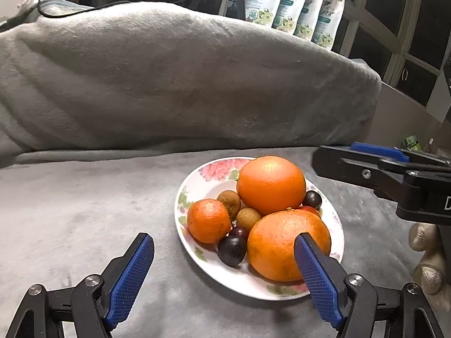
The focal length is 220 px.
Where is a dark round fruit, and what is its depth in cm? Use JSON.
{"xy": [231, 249], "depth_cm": 16.9}
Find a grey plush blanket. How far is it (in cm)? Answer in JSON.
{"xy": [149, 77], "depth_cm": 22.1}
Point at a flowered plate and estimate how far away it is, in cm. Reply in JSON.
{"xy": [215, 177], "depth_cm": 25.2}
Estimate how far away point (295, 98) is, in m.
0.327
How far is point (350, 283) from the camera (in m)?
0.070
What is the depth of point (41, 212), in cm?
17.8
